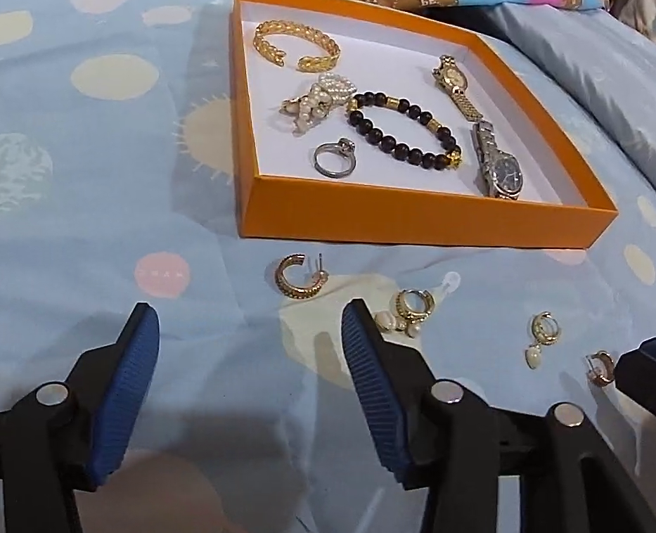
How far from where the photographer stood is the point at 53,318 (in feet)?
0.391

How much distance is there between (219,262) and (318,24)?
0.733ft

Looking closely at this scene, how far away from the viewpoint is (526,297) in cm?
19.0

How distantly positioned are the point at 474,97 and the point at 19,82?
309 mm

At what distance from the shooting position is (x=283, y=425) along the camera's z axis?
12.7cm

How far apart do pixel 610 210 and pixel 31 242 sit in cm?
27.6

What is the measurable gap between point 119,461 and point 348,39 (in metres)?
0.312

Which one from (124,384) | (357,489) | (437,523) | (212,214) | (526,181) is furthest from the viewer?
(526,181)

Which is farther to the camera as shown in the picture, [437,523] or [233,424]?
[233,424]

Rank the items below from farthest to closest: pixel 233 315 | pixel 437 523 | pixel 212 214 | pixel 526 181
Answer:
pixel 526 181, pixel 212 214, pixel 233 315, pixel 437 523

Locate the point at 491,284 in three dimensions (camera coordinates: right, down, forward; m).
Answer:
(0.074, 0.010, 0.187)

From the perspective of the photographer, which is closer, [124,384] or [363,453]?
[124,384]

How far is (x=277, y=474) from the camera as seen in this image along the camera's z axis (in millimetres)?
117

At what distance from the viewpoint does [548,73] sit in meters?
0.414

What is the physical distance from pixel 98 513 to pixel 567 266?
23.5 cm

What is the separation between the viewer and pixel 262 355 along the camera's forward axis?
13.8 cm

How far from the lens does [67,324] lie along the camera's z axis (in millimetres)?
120

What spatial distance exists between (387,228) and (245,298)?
6.3 cm

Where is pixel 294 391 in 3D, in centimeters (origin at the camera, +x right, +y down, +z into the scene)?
(-0.9, 4.0, 13.4)

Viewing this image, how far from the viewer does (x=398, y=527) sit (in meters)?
0.117

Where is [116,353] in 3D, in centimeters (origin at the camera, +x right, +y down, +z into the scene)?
(-4.6, 2.1, 8.8)

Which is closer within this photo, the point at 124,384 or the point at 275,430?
the point at 124,384

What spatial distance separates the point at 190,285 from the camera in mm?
144
